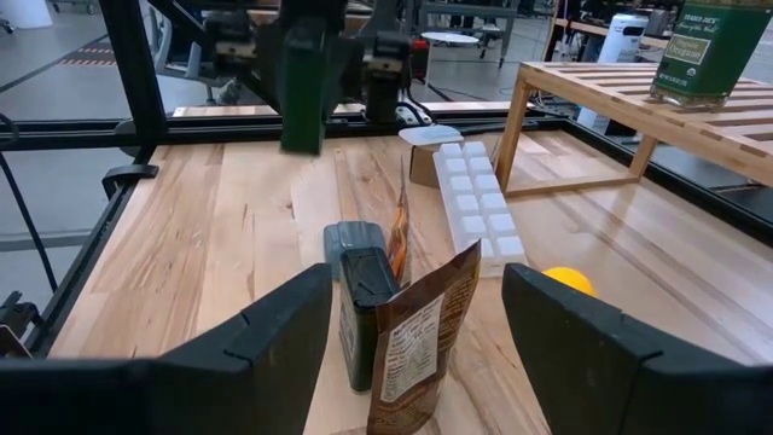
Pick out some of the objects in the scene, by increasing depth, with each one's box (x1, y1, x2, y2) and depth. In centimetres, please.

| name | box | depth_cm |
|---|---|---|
| brown snack bag | [367, 242, 481, 435] | 19.8 |
| dark green tin | [339, 246, 400, 393] | 24.3 |
| wooden slatted rack | [496, 63, 773, 197] | 26.2 |
| white ice cube tray | [434, 141, 527, 277] | 41.3 |
| small cardboard box | [409, 134, 500, 188] | 51.8 |
| white cylindrical container | [577, 14, 649, 134] | 191.8 |

